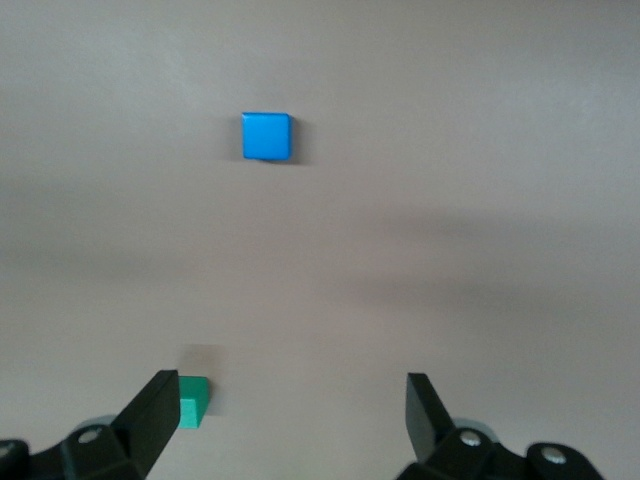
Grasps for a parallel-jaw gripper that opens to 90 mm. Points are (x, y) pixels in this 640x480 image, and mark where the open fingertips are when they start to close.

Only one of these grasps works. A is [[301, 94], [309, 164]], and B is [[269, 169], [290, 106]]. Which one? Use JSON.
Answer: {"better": "B", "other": "slips"}

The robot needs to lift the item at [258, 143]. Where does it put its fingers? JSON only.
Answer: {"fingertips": [[239, 136], [301, 136]]}

